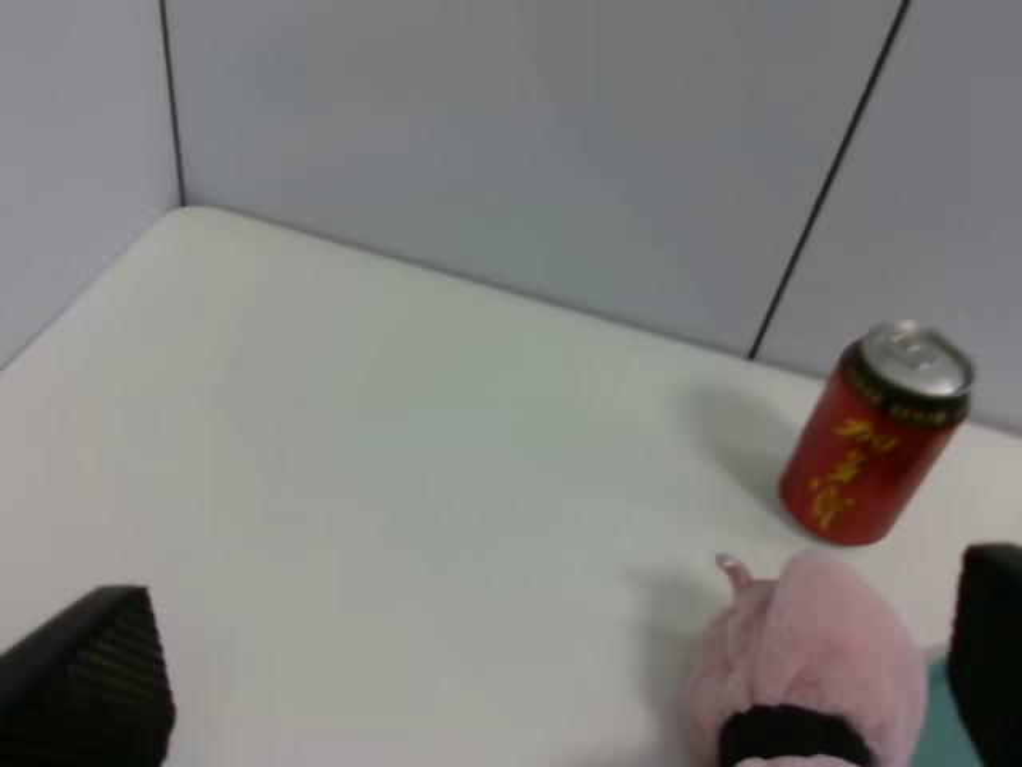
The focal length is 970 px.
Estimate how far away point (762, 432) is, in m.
0.58
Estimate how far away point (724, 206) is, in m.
0.60
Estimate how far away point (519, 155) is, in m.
0.61
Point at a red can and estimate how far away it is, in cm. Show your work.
Location: (874, 433)
Opposite edges: (805, 530), (939, 333)
Apparent size = √((939 - 805)² + (530 - 333)²) = 238 px
True size ≈ 12.2 cm
Depth = focal length · true size / apparent size = 970 · 12.2 / 238 = 49.7 cm
